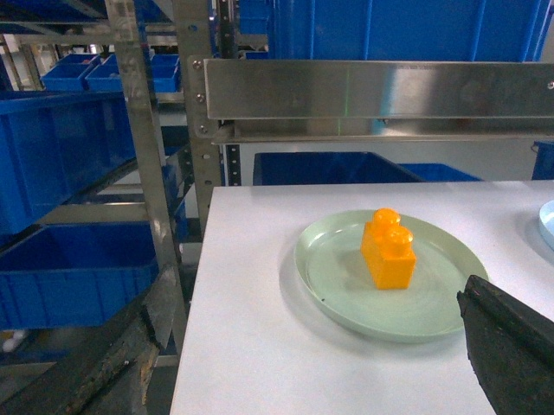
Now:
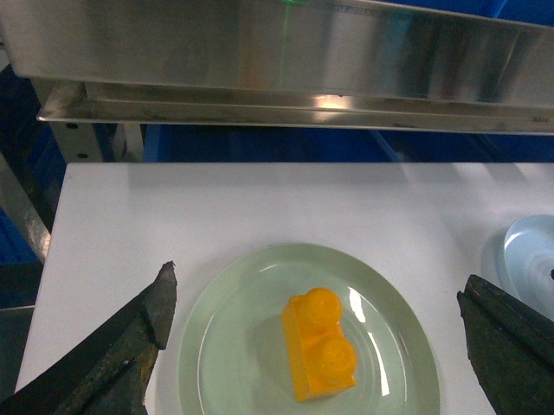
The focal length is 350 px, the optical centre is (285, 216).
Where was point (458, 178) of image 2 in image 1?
[498, 188]
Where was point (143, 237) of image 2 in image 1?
[263, 217]
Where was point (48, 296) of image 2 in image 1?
[209, 242]
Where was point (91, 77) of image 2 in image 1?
[243, 116]
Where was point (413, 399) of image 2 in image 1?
hidden
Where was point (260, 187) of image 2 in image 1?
[339, 194]
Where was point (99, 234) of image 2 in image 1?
[236, 216]
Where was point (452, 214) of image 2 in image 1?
[494, 207]
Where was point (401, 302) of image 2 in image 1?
[451, 238]
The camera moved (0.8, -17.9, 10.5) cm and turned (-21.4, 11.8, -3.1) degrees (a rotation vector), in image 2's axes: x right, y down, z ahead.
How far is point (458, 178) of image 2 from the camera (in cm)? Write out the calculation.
Match in image 1: (498, 188)
Lens distortion: small
With the camera's turn undone = (498, 188) rotated by (21.4, -11.8, 3.1) degrees = (428, 66)
Parallax in y = 66 - 178 = -112 px
Pixels from centre = 66 - 216 = -150 px
Depth = (focal length × move down - pixels from centre × move ahead) / parallax = (350 × (-17.9) - (-150) × 10.5) / (-112) = (-6265 - (-1575)) / (-112) = -4690 / (-112) = 41.9 cm
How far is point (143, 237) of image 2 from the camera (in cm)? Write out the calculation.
Match in image 1: (263, 217)
Lens distortion: small
With the camera's turn undone = (263, 217) rotated by (21.4, -11.8, 3.1) degrees = (187, 73)
Parallax in y = 73 - 237 = -164 px
Pixels from centre = 73 - 216 = -143 px
Depth = (focal length × move down - pixels from centre × move ahead) / parallax = (350 × (-17.9) - (-143) × 10.5) / (-164) = (-6265 - (-1501.5)) / (-164) = -4763.5 / (-164) = 29.0 cm
